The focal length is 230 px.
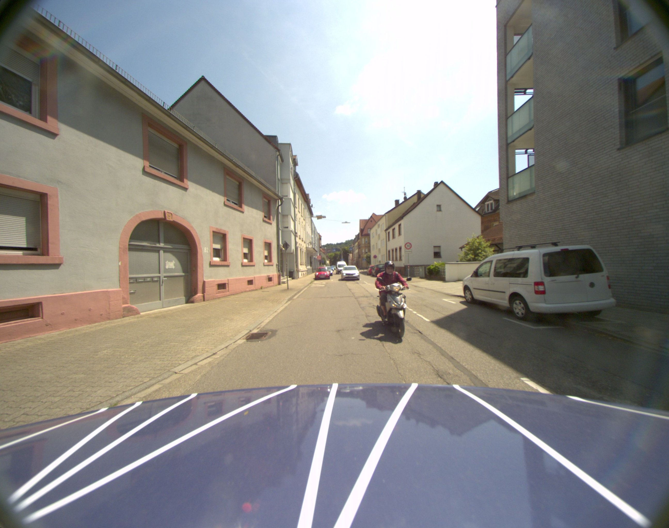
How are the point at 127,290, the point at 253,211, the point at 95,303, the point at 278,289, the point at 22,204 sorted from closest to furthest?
the point at 22,204
the point at 95,303
the point at 127,290
the point at 253,211
the point at 278,289

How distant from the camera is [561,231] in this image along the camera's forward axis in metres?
8.35

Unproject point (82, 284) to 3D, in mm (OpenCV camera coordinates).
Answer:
(-6360, 439, 5892)

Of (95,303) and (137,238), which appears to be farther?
(137,238)

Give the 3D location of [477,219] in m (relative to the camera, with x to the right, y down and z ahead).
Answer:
(17.24, -5.74, 28.63)

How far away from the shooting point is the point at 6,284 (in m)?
4.68

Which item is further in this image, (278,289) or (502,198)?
(278,289)

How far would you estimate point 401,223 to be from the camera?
28944 mm

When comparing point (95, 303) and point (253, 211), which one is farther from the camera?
point (253, 211)

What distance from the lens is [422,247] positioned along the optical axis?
92.5ft

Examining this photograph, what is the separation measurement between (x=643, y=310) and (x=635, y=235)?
2.00 meters

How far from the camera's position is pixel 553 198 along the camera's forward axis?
8.63 meters

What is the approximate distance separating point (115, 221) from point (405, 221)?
26.3m

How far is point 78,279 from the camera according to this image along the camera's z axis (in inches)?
229

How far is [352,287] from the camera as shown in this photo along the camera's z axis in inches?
643

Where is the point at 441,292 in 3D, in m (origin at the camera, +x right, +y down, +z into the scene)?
(5.75, 1.40, 12.74)

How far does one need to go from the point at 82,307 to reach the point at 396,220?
31.7m

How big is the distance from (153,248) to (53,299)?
3.05 metres

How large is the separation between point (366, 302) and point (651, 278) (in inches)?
313

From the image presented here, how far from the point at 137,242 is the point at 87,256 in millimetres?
1652

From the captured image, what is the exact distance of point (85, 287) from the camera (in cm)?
595

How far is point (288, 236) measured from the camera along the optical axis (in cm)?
2016

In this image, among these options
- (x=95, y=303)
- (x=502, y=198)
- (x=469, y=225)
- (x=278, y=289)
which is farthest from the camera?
(x=469, y=225)
